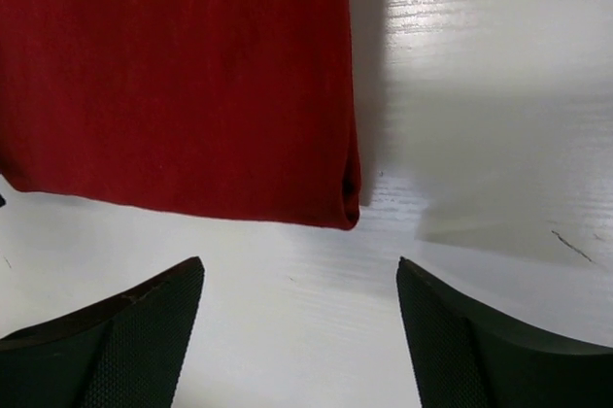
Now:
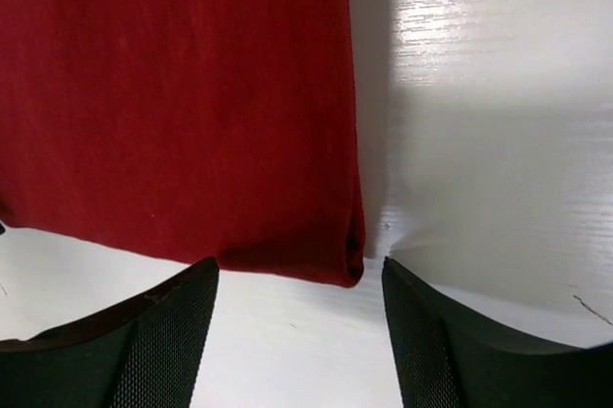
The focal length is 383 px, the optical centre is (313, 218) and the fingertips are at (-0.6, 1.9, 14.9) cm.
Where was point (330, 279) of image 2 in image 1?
[329, 223]
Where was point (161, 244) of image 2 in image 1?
[168, 196]
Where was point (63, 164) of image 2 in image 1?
[73, 121]
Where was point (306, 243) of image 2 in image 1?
[305, 185]
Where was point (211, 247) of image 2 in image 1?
[216, 195]
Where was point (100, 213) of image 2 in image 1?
[110, 167]
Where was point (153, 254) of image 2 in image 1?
[159, 207]
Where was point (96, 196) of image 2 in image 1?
[106, 151]
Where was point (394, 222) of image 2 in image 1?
[388, 170]
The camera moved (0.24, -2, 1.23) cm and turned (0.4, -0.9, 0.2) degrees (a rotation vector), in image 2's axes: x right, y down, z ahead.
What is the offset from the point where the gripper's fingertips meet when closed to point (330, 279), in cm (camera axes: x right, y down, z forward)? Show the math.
Same point in image 1: (329, 223)
Lens distortion: small
With the camera's turn undone = (329, 223) rotated by (-0.4, 0.9, -0.2) degrees = (335, 226)
Parallax in y = 226 − 279 = -53 px
Pixels from centre = 226 − 218 = 8 px
Depth = (focal length × move down − pixels from centre × move ahead) ÷ parallax = (383 × (-2) − 8 × 1.23) ÷ (-53) = (-766 − 9.84) ÷ (-53) = -775.84 ÷ (-53) = 14.6 cm
Right of the camera = (x − centre x) × depth ÷ focal length = (330 − 313) × 14.6 ÷ 383 = 0.6 cm
Down from the camera = (y − centre y) × depth ÷ focal length = (279 − 218) × 14.6 ÷ 383 = 2.3 cm
Offset = (right, down, depth) − fingertips = (0.6, 2.3, 14.6) − (-0.6, 1.9, 14.9) = (1.2, 0.4, -0.3) cm
Between the fingers? yes
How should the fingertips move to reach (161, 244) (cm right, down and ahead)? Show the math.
Same point in image 1: (168, 196)
Lens distortion: small
With the camera's turn undone = (168, 196) rotated by (-0.4, 0.9, -0.2) degrees = (175, 199)
Parallax in y = 199 − 244 = -45 px
Pixels from centre = 199 − 218 = -19 px
Depth = (focal length × move down − pixels from centre × move ahead) ÷ parallax = (383 × (-2) − (-19) × 1.23) ÷ (-45) = (-766 − (-23.37)) ÷ (-45) = -742.63 ÷ (-45) = 16.5 cm
Right of the camera = (x − centre x) × depth ÷ focal length = (161 − 313) × 16.5 ÷ 383 = -6.5 cm
Down from the camera = (y − centre y) × depth ÷ focal length = (244 − 218) × 16.5 ÷ 383 = 1.1 cm
Offset = (right, down, depth) − fingertips = (-6.5, 1.1, 16.5) − (-0.6, 1.9, 14.9) = (-5.9, -0.8, 1.6) cm
Between the fingers? no
